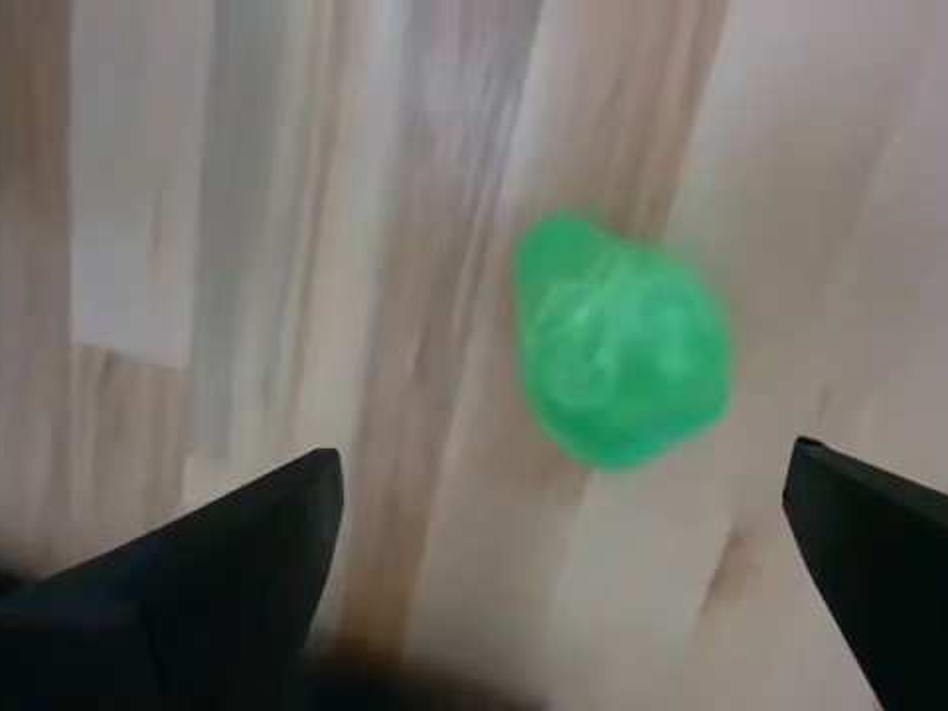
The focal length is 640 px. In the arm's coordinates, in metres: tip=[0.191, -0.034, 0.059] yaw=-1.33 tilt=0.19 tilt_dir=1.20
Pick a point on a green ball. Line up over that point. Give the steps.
Green ball: pixel (623, 346)
Where the gripper would land: (570, 413)
Gap right in the picture ≈ 0.011 m
Gap up in the picture ≈ 0.016 m
Picture right, in the arm's axes = (cos(yaw), sin(yaw)) = (cos(-1.33), sin(-1.33)) = (0.238, -0.971)
Picture up, in the arm's axes = (-sin(yaw), cos(yaw)) = (0.971, 0.238)
Move = gap right · picture right + gap up · picture up = 0.011 · (0.238, -0.971) + 0.016 · (0.971, 0.238) = (0.018, -0.007) m
Target = tip + move = (0.191, -0.034) + (0.018, -0.007) = (0.209, -0.041) m
Length of the move = √(0.018² + (-0.007)²) = 0.019 m
Lined up before moving (within 0.02 m)? 0.019 < 0.02, so yes
